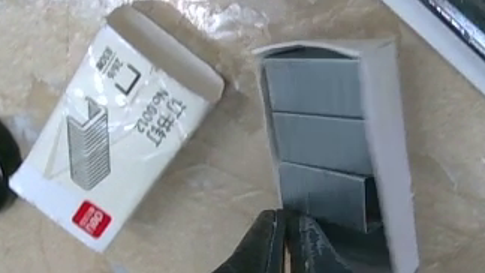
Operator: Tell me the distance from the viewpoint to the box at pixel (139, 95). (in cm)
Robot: approx. 13.4 centimeters
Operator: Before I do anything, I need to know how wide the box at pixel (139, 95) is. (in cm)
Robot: approx. 2.9 centimeters
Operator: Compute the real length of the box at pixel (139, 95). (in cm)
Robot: approx. 5.6 centimeters
